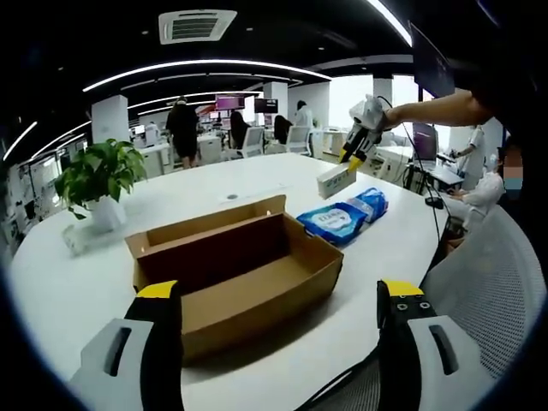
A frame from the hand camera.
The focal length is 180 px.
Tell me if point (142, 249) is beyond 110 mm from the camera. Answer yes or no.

Yes

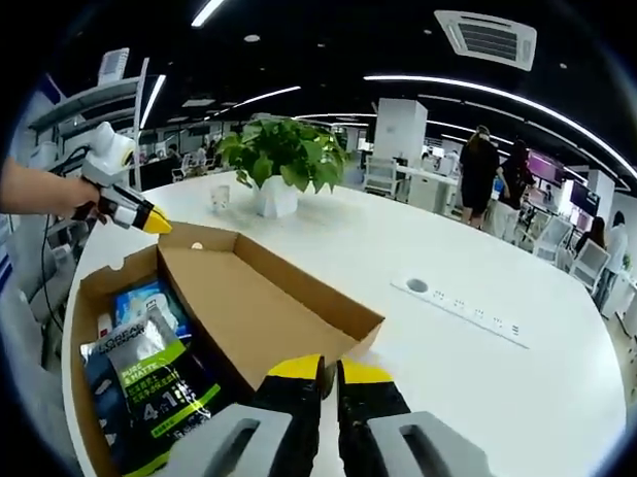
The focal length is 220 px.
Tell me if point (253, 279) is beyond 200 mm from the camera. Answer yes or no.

Yes

